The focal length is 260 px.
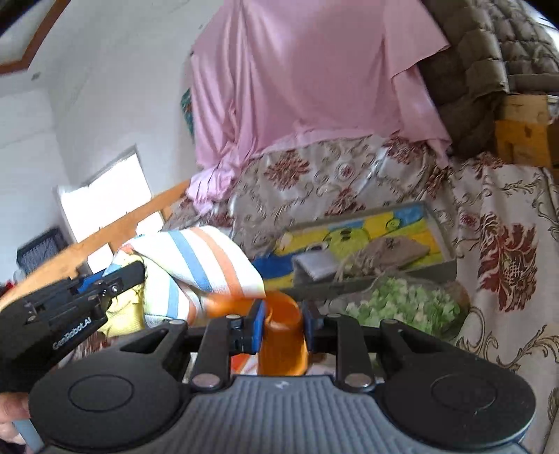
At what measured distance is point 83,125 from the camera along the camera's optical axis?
150.5cm

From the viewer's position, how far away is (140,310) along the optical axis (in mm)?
185

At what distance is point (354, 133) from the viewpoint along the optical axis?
0.80 meters

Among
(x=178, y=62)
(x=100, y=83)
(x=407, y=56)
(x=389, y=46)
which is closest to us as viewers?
(x=407, y=56)

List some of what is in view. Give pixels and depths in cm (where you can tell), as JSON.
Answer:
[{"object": "soft orange band", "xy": [283, 335]}, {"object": "floral bedspread", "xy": [506, 244]}, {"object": "cloth", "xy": [196, 258]}, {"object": "grey tray", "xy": [440, 269], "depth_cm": 30.8}]

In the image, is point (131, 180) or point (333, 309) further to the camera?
point (131, 180)

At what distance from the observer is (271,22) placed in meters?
0.89

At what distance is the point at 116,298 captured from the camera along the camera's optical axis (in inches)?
6.91

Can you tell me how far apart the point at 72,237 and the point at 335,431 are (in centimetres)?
174.0

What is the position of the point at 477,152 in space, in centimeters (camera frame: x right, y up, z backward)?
(55.7, 25.8, -55.4)

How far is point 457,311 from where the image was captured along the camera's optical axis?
238mm

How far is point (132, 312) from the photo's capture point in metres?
0.18

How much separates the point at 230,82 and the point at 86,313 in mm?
1259

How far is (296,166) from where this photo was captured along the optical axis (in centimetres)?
79.5

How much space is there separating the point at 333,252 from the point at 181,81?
1339 mm

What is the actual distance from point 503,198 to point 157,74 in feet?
5.67

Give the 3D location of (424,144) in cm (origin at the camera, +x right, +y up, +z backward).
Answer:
(42.5, 29.7, -65.6)

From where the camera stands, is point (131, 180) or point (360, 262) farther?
point (131, 180)
